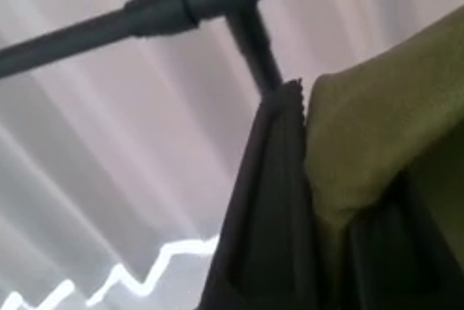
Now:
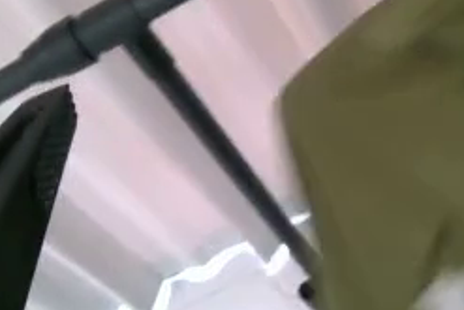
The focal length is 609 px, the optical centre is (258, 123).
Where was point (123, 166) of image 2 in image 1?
[151, 127]
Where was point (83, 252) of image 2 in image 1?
[94, 203]
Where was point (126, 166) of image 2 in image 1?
[154, 128]
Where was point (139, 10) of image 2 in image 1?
out of view
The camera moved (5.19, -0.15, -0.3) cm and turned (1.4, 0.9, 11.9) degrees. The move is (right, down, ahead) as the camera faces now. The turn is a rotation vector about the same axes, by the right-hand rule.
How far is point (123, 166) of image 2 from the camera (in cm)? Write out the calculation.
Same point in image 1: (151, 127)
Lens distortion: small
Without the rotation = (151, 127) rotated by (-1.4, -0.9, -11.9) degrees = (146, 165)
Shift in x = 146 − 123 = 23 px
Pixels from centre = 146 − 258 = -112 px
Depth = (focal length × move right − pixels from centre × move ahead) / shift = (609 × 5.19 − (-112) × (-0.3)) / 23 = (3160.71 − 33.6) / 23 = 3127.11 / 23 = 136.0 cm
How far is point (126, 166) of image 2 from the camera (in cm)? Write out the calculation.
Same point in image 1: (154, 128)
Lens distortion: small
Without the rotation = (154, 128) rotated by (-1.4, -0.9, -11.9) degrees = (149, 165)
Shift in x = 149 − 126 = 23 px
Pixels from centre = 149 − 258 = -109 px
Depth = (focal length × move right − pixels from centre × move ahead) / shift = (609 × 5.19 − (-109) × (-0.3)) / 23 = (3160.71 − 32.7) / 23 = 3128.01 / 23 = 136.0 cm
